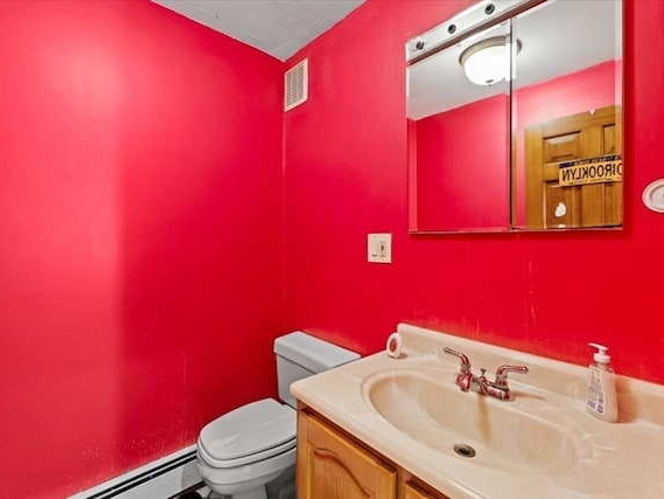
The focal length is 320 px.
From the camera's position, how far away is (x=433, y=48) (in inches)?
44.2

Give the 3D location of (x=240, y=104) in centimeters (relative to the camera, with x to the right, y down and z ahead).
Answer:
(-46, -73, 160)

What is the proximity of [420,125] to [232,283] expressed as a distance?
1.11 metres

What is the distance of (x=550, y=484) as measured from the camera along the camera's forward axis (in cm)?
54

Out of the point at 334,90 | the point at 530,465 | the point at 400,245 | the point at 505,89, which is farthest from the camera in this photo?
the point at 334,90

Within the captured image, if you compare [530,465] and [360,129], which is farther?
[360,129]

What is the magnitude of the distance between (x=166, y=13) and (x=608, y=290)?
187 centimetres

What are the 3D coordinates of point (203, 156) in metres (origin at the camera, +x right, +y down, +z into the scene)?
(-0.60, -0.43, 1.48)

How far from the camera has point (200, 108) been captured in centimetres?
146

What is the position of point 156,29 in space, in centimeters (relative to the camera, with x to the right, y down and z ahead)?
(-74, -93, 134)

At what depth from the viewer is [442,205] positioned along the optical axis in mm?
1127

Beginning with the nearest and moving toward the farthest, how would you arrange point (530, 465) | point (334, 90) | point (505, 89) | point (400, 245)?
point (530, 465), point (505, 89), point (400, 245), point (334, 90)

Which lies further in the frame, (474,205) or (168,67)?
(168,67)

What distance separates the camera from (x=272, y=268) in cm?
174

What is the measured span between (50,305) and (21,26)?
3.11 ft

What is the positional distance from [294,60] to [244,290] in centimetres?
123

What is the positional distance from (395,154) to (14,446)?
1.69 metres

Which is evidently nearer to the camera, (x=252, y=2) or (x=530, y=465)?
(x=530, y=465)

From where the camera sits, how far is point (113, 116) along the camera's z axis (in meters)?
1.23

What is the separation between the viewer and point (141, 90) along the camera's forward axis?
1.30 m

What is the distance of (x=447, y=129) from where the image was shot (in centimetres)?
112

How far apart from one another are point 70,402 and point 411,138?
160 cm

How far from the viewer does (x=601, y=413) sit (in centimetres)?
74
